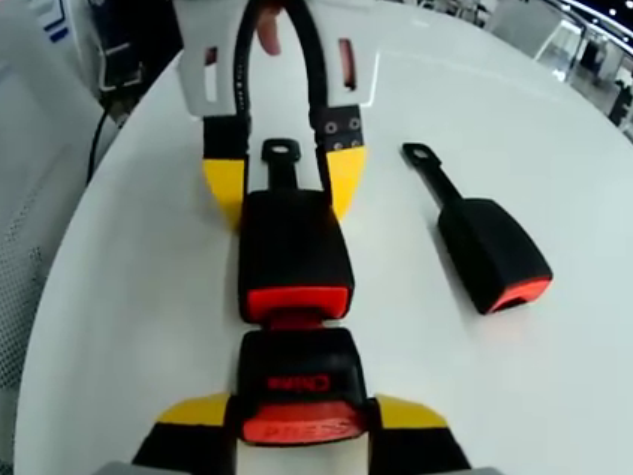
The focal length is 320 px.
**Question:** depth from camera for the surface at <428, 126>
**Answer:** around 11.3in

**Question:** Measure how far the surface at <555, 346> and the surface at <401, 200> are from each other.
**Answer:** around 5.7in

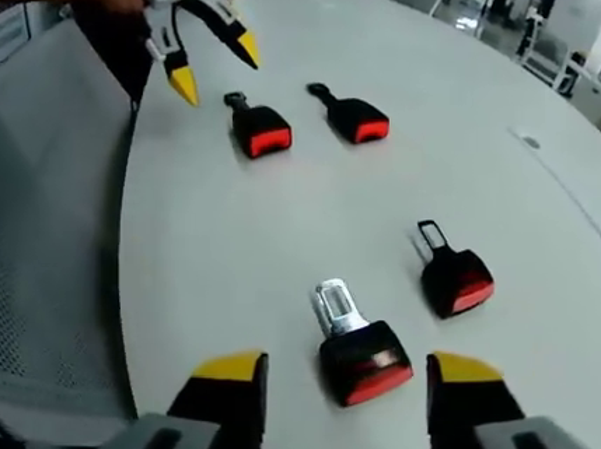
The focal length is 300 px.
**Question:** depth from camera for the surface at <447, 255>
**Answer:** around 8.3in

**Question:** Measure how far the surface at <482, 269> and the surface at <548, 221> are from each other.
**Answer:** around 7.3in

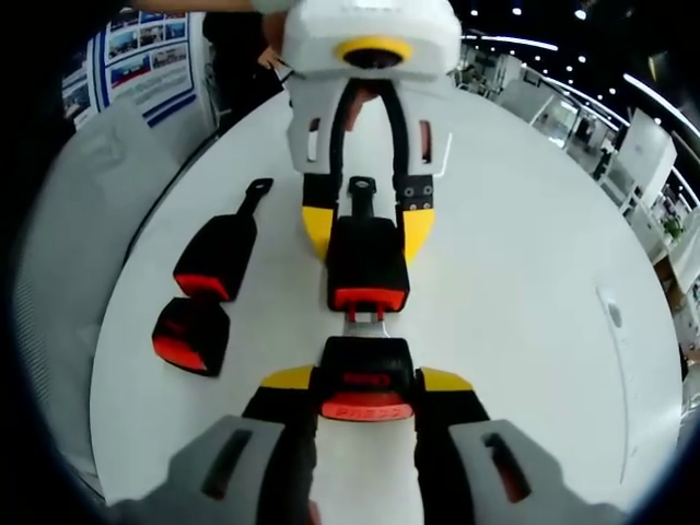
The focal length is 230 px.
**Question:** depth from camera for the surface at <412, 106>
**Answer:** around 4.0in

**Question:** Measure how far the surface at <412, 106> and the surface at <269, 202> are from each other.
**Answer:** around 6.8in

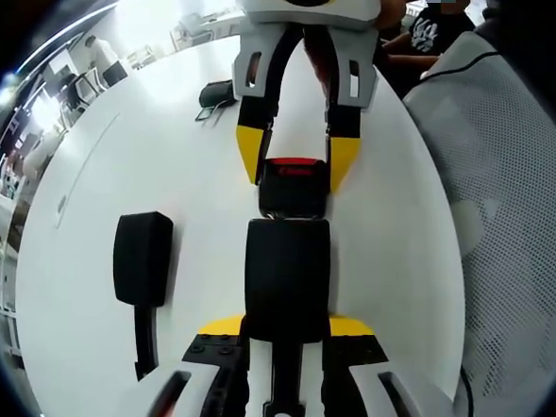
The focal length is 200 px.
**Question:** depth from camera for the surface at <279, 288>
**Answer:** around 3.8in

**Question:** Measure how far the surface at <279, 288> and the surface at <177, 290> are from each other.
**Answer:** around 3.5in

